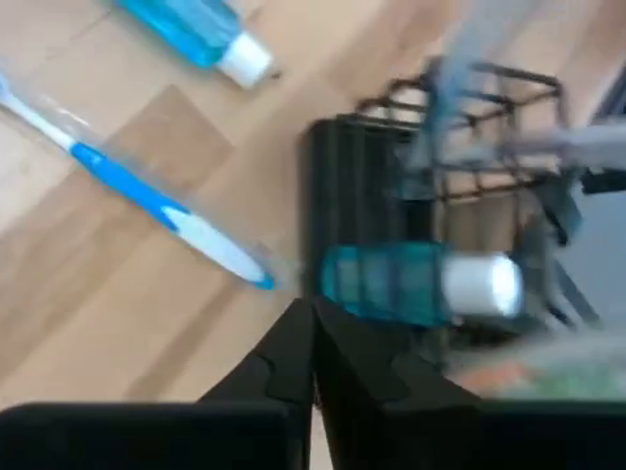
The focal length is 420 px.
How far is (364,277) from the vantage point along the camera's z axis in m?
0.200

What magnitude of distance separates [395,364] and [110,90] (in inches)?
7.56

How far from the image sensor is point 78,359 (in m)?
0.185

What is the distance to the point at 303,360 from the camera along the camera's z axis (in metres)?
0.071

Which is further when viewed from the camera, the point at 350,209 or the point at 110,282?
the point at 350,209

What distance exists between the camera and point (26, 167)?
0.179m

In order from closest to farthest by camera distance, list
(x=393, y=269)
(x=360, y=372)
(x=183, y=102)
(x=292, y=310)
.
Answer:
(x=360, y=372), (x=292, y=310), (x=393, y=269), (x=183, y=102)

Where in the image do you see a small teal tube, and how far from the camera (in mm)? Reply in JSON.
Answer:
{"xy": [416, 283], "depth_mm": 185}

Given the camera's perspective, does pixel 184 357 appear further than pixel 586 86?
No

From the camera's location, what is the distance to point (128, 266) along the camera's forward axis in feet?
0.645

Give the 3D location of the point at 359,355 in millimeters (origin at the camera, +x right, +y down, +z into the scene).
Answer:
(8, 21, 73)

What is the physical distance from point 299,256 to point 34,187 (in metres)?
0.136

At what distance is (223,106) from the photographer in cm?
22.3

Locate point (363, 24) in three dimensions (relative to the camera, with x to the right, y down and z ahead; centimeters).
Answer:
(3.1, -13.2, 26.7)

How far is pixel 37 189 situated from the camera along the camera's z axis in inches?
7.09

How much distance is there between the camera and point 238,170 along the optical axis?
0.738 ft

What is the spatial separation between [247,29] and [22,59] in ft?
0.371

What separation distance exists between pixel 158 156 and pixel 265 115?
0.064 metres
